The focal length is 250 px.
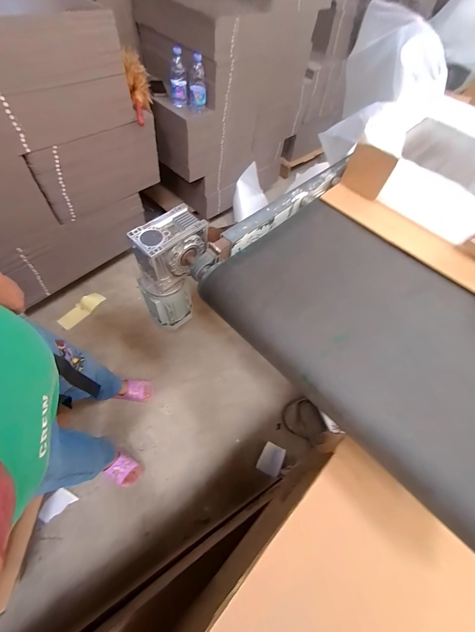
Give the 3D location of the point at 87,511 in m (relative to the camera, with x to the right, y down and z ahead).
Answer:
(-0.602, 0.786, 1.006)

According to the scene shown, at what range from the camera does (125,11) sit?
1204 millimetres

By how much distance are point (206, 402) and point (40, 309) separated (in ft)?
3.445

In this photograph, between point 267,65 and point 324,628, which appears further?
point 267,65

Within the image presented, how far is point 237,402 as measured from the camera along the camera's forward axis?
1262 mm

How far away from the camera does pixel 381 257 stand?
79.8cm

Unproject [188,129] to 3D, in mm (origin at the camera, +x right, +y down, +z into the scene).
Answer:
(-252, -963, 1291)

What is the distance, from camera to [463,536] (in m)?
0.521

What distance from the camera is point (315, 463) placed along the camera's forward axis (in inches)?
28.82

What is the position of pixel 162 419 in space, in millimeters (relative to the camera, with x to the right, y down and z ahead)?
(-362, 500, 1203)

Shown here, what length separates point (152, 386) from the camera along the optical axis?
50.76 inches

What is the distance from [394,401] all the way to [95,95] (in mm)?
1350

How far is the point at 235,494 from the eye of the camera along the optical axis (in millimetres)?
1076

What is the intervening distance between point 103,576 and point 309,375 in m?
1.117

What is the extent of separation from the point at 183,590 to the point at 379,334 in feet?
2.853

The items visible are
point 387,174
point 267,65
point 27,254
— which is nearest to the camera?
point 387,174

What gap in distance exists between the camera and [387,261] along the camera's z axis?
0.792m

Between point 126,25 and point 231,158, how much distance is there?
76.9 centimetres

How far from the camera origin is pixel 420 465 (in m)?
0.479

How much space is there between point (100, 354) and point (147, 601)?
998 millimetres

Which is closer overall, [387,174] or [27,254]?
[387,174]

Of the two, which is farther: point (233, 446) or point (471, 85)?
point (471, 85)

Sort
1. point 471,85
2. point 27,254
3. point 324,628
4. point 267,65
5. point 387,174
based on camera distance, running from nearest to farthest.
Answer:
point 324,628, point 387,174, point 27,254, point 267,65, point 471,85
